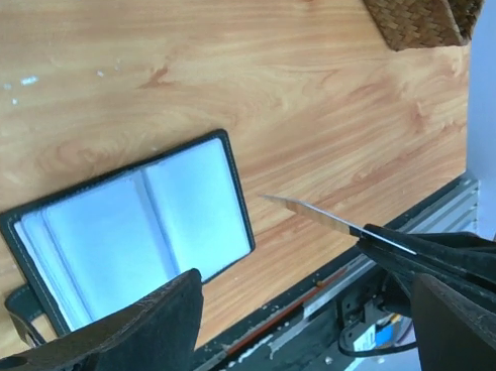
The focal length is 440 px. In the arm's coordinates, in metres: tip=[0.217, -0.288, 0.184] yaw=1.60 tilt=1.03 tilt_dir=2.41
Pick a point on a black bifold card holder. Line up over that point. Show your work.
Black bifold card holder: at (149, 222)
Where the gripper would land: (93, 217)
Gap right in the image: about 0.035 m
Gap up in the image: about -0.008 m
Image right, in the arm's axes = (cos(yaw), sin(yaw)) = (cos(1.60), sin(1.60)) = (-0.029, 1.000)
Image up, in the arm's axes = (-sin(yaw), cos(yaw)) = (-1.000, -0.029)
Move = gap right * image right + gap up * image up = 0.035 * (-0.029, 1.000) + (-0.008) * (-1.000, -0.029) = (0.007, 0.035) m
Target = tip + move = (0.217, -0.288) + (0.007, 0.035) = (0.224, -0.253) m
Distance to move = sqrt(0.007^2 + 0.035^2) = 0.036 m
Already lined up (within 0.02 m)? 0.036 >= 0.02, so no
